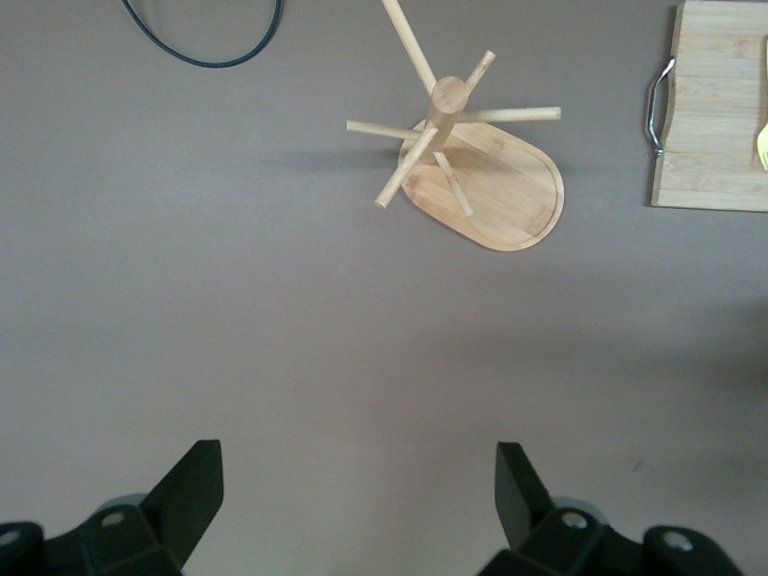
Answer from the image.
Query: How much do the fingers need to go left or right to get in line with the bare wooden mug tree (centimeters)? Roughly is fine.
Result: Right by 5 centimetres.
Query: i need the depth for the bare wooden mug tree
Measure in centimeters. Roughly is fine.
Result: 31 centimetres.
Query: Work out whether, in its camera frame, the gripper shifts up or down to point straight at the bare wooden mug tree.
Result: Up.
